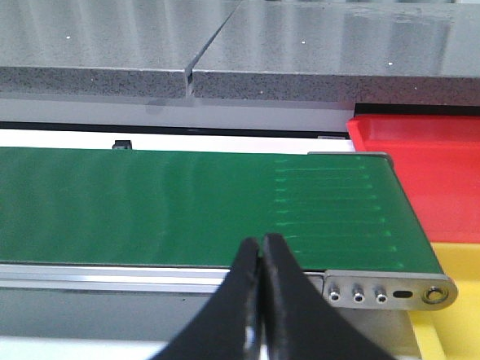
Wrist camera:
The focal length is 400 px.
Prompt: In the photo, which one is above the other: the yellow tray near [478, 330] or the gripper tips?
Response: The gripper tips

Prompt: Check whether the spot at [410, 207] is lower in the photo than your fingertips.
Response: No

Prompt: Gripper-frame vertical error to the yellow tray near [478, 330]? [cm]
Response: Down 14.7 centimetres

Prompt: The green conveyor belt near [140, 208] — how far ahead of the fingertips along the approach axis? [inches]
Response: Roughly 6.9 inches

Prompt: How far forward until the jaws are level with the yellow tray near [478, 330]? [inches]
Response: Roughly 5.2 inches

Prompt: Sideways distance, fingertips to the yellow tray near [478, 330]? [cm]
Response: Right 15.4 centimetres

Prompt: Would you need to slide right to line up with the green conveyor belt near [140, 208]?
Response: No

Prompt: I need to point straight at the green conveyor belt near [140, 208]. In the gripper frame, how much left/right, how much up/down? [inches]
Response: Left 3.7 inches / down 2.8 inches

